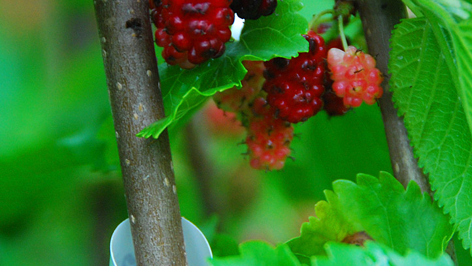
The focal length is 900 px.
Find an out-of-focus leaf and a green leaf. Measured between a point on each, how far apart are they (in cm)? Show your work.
Out-of-focus leaf: pixel (374, 218), depth ≈ 18.5 cm
Green leaf: pixel (452, 150), depth ≈ 17.8 cm
Gap in the image plane ≈ 2.1 cm
Depth gap = 18.5 - 17.8 = 0.7 cm
Straight-line distance = √(gap in the image plane² + depth gap²) = √(2.1² + 0.7²) = 2.2 cm
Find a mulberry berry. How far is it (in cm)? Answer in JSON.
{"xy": [191, 7], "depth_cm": 17.3}
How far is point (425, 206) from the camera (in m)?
0.184
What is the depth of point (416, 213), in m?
0.184
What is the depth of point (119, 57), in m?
0.176
